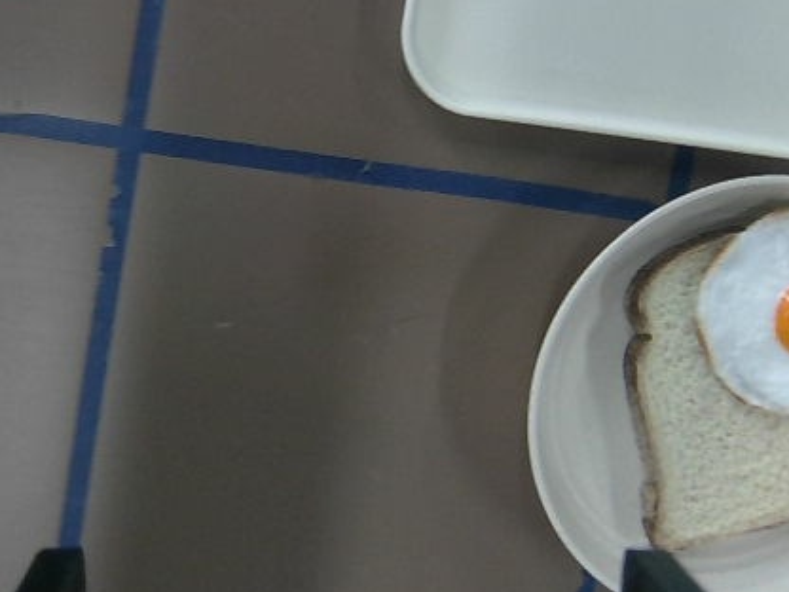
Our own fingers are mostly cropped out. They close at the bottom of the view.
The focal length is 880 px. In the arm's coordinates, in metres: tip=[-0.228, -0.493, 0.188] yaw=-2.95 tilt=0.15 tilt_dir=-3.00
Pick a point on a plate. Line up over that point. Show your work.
Plate: at (575, 443)
Where the gripper would land: (234, 329)
Offset right in the image ~ 0.149 m
Offset up in the image ~ -0.056 m
Image right, in the arm's axes = (cos(yaw), sin(yaw)) = (cos(-2.95), sin(-2.95)) = (-0.982, -0.190)
Image up, in the arm's axes = (-sin(yaw), cos(yaw)) = (0.190, -0.982)
Move = offset right * image right + offset up * image up = 0.149 * (-0.982, -0.190) + (-0.056) * (0.190, -0.982) = (-0.157, 0.027) m
Target = tip + move = (-0.228, -0.493) + (-0.157, 0.027) = (-0.385, -0.466) m
Distance to move = sqrt((-0.157)**2 + 0.027**2) = 0.159 m
Lined up already (within 0.02 m)? 0.159 >= 0.02, so no
